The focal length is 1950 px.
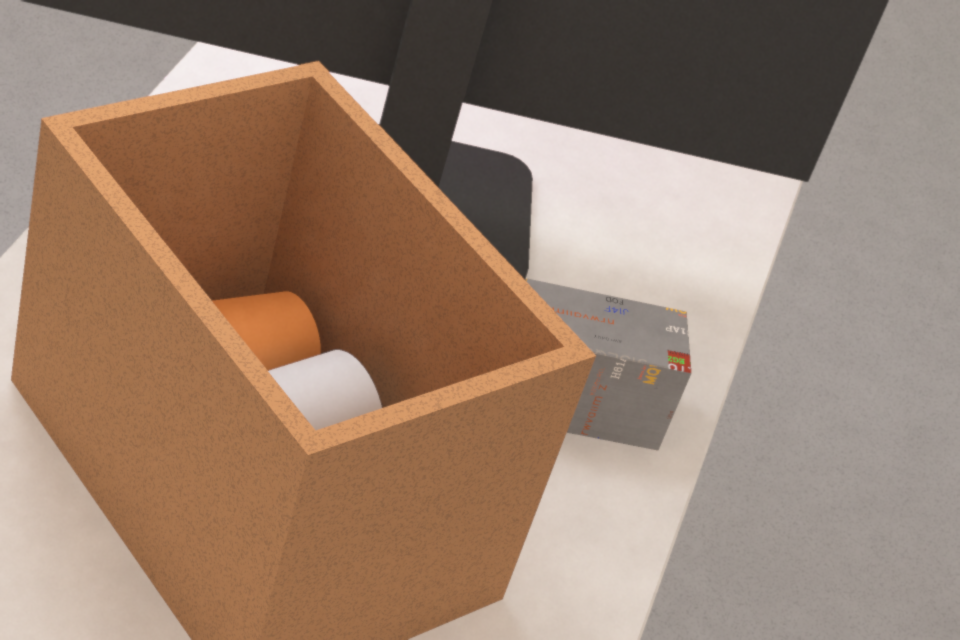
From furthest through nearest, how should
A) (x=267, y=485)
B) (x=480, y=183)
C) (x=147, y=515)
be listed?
(x=480, y=183)
(x=147, y=515)
(x=267, y=485)

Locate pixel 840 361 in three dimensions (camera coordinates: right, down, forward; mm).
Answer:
(535, 62, 2892)

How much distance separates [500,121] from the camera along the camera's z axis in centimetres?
166.9

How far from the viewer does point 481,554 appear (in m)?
1.20

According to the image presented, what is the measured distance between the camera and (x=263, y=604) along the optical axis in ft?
3.59

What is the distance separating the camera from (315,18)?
56.74 inches

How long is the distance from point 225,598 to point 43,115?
1867 mm

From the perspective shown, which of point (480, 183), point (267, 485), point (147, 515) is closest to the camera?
point (267, 485)

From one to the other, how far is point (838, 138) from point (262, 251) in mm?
2155

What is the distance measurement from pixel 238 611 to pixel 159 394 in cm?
13.4

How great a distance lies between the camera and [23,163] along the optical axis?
2.78 meters

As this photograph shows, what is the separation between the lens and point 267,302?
130.3 cm

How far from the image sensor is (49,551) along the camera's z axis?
1.21m

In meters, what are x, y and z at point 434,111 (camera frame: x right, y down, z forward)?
(-0.034, -0.156, 1.458)

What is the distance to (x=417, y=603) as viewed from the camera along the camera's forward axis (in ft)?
3.92

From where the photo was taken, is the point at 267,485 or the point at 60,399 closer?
the point at 267,485

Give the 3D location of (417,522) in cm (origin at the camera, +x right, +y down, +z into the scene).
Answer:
(-3.6, 11.7, 112.8)

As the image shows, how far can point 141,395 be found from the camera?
1.15 meters

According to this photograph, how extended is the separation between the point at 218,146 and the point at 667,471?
1.310 ft

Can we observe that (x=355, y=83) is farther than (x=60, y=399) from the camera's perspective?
Yes

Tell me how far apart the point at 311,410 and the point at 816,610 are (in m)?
1.42

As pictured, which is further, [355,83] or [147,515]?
[355,83]

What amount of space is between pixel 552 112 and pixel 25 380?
45.4cm
